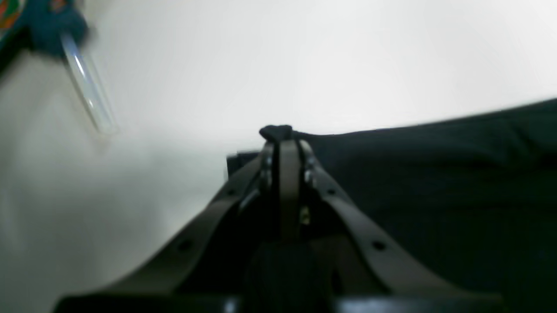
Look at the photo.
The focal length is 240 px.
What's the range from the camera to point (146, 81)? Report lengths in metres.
Somewhere near 0.226 metres.
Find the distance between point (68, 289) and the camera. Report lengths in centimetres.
The depth is 19.7 centimetres.
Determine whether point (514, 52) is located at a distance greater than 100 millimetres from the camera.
yes
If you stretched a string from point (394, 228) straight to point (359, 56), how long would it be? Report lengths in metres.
approx 0.164 metres
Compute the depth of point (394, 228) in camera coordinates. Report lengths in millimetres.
The camera is 188 millimetres from point (394, 228).
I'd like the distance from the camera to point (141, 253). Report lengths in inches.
The depth is 8.1 inches.
